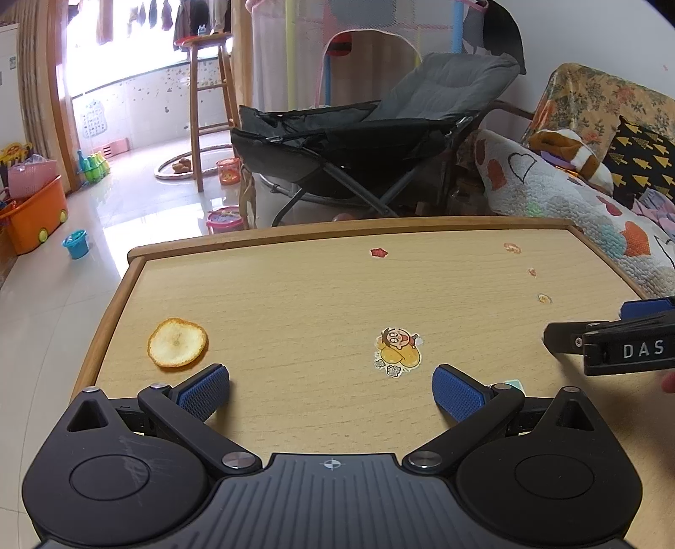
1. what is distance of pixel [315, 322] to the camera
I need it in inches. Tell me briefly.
Pixel [315, 322] sits about 7.9 inches away.
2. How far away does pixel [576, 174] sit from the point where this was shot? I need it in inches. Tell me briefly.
It's roughly 31.5 inches from the lens.
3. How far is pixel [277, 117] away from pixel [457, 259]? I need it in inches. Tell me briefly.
About 38.5 inches apart.
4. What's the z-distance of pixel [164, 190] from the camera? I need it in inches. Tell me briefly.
Maybe 68.4 inches.
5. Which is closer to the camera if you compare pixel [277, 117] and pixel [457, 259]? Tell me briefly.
Pixel [457, 259], I think.
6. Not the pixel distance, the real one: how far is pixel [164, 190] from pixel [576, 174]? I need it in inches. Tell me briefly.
That's roughly 84.7 inches.
